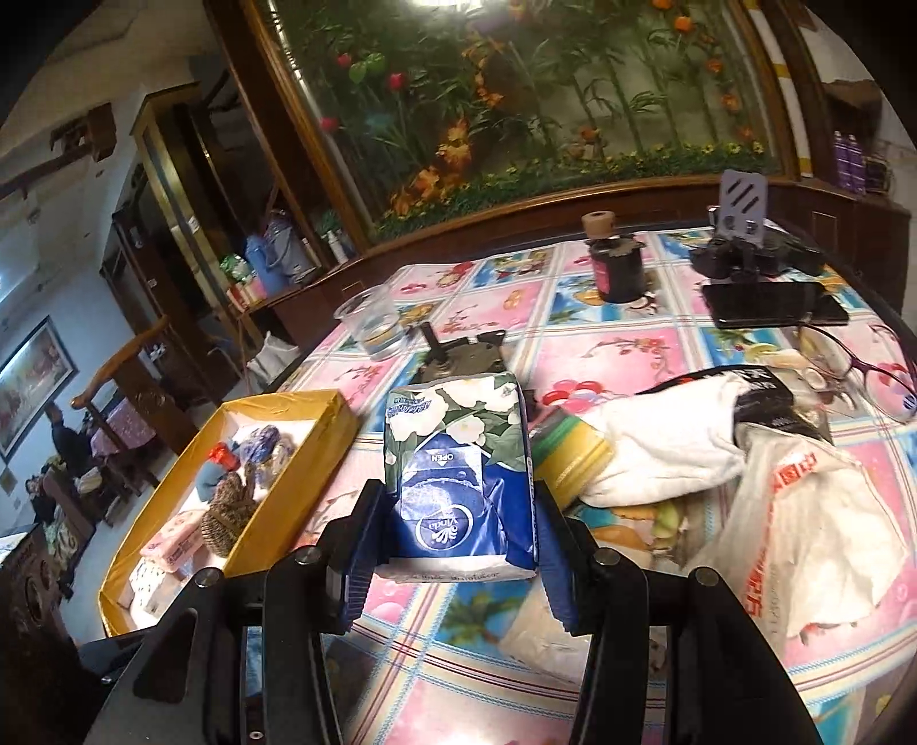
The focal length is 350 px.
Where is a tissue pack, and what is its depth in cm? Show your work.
Location: (457, 443)
Endpoints: (385, 481), (530, 475)
Size in the image = √((530 - 385)² + (481 - 475)²) = 145 px
Real size ≈ 4.9 cm
Depth = focal length · real size / size in the image = 350 · 4.9 / 145 = 11.8 cm
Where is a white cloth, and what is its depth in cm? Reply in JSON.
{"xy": [670, 438], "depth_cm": 14.3}
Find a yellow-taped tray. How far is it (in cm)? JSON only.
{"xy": [275, 526], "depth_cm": 22.2}
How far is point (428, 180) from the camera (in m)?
1.194
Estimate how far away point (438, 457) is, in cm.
11.8
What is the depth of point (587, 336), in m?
0.305
